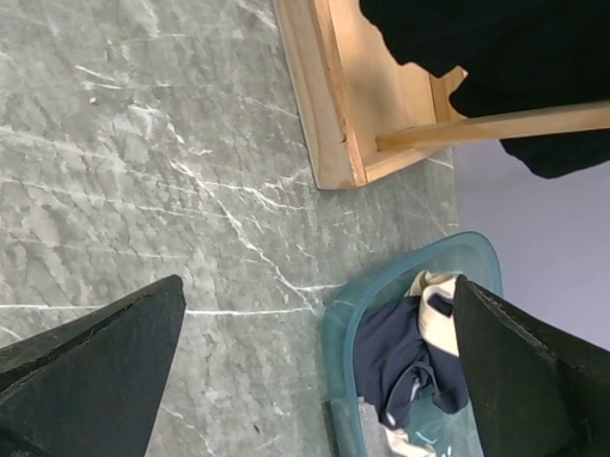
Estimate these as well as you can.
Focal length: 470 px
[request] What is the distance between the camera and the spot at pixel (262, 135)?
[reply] 16.5 in
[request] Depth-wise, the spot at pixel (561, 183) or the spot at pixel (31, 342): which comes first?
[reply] the spot at pixel (31, 342)
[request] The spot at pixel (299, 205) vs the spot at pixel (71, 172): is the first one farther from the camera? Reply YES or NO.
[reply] YES
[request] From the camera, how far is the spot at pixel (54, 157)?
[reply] 12.2 in
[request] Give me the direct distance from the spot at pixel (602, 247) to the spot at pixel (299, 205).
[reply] 14.1 in
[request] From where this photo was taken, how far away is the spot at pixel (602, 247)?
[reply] 20.5 in
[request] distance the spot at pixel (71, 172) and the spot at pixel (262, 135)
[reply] 6.3 in
